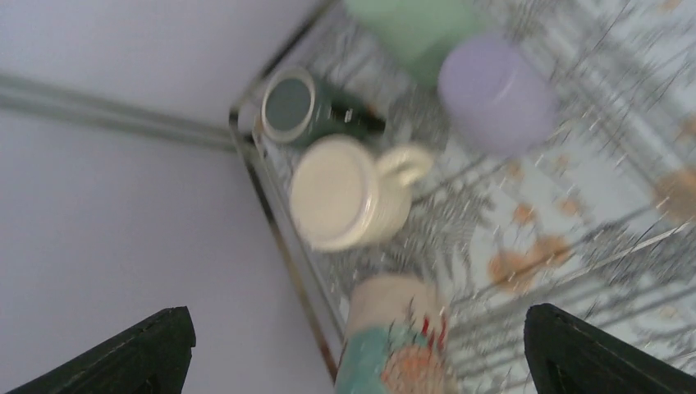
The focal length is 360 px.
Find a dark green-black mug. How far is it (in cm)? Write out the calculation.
Pixel: (310, 110)
Endpoints: (305, 146), (337, 87)
Apparent size = sqrt((337 - 305)^2 + (146 - 87)^2) = 67 px
Physical size ≈ 6.8 cm
Distance from the camera = focal length * physical size / apparent size = 360 * 6.8 / 67 = 36.5 cm
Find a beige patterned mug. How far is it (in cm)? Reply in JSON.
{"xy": [351, 186], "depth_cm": 31.2}
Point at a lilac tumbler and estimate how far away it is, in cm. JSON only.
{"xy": [499, 98], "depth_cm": 22.9}
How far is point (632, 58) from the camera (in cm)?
29.5
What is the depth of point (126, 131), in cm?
43.2
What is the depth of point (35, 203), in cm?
31.4
